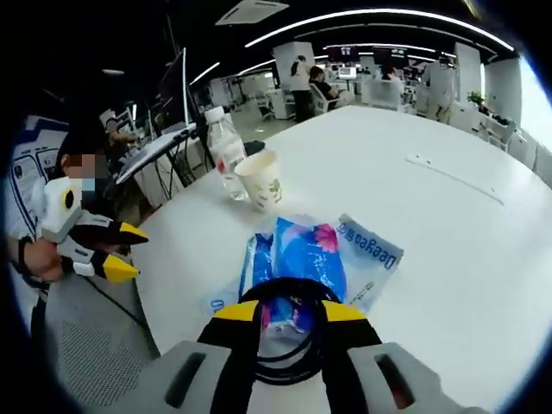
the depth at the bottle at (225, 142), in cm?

around 27 centimetres

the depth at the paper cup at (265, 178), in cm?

around 25 centimetres

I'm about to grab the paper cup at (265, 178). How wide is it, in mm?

around 55 millimetres

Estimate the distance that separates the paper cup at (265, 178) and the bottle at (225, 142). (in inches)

around 4 inches

